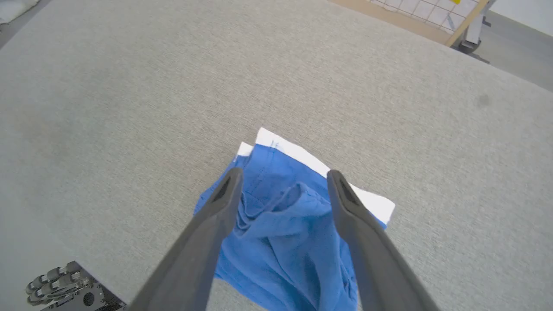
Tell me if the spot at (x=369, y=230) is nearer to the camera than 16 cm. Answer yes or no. yes
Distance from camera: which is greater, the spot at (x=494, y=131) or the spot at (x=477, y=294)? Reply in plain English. That would be the spot at (x=494, y=131).
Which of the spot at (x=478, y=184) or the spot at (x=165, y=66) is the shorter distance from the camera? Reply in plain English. The spot at (x=478, y=184) is nearer the lens.
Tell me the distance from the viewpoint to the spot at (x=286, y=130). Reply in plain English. About 25.0 cm.
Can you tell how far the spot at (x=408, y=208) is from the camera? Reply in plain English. Around 21.8 cm.
